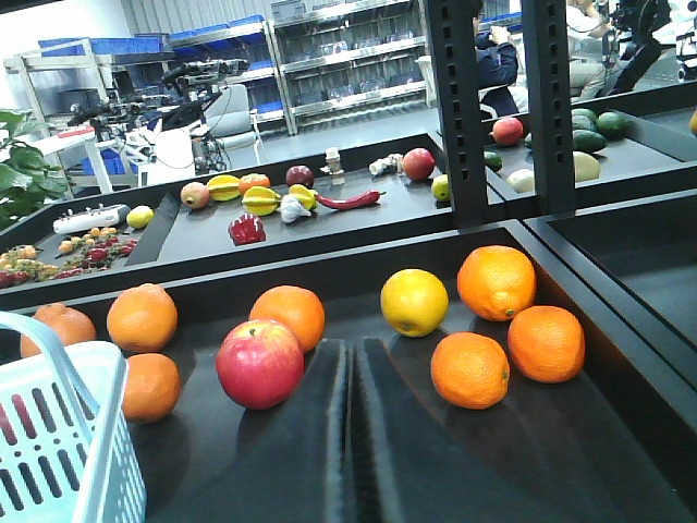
(1) What depth would a depth sensor at the camera report for the orange at (469, 369)? Answer in inches. Tell me briefly.
Solution: Estimated at 20.2 inches.
(2) Between the pink-red fruit at (258, 363) and the point at (314, 247), what's closest to the camera? Tell me briefly.
Solution: I'd say the pink-red fruit at (258, 363).
(3) Give me the range from the camera to the point at (260, 457). Answer in inches. Tell me briefly.
Solution: That's 2.9 inches.
